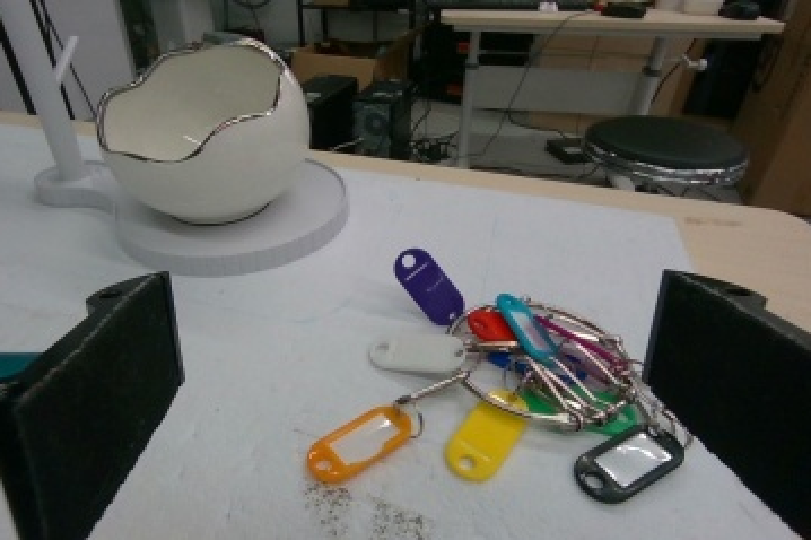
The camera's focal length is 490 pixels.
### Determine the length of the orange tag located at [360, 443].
Approx. 4.5 centimeters.

